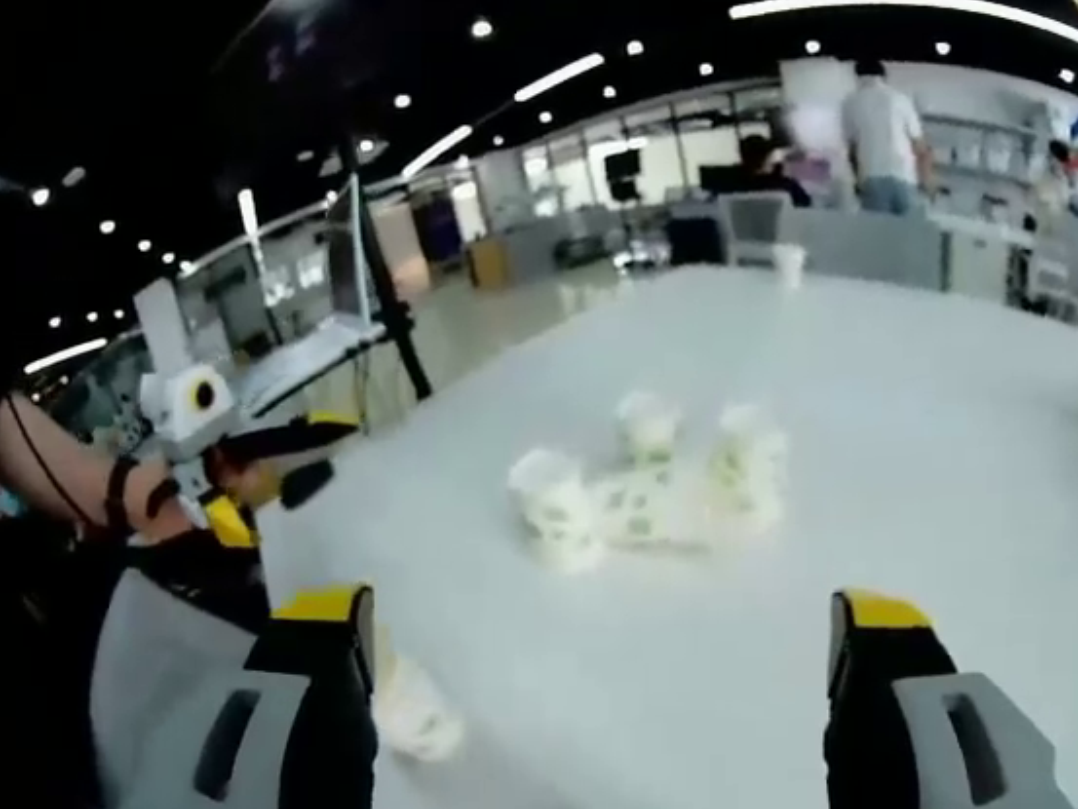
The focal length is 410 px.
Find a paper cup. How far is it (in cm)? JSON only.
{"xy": [548, 488], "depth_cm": 28.2}
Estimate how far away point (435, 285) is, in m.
5.436
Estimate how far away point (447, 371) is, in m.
3.205
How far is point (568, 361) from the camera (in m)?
0.674
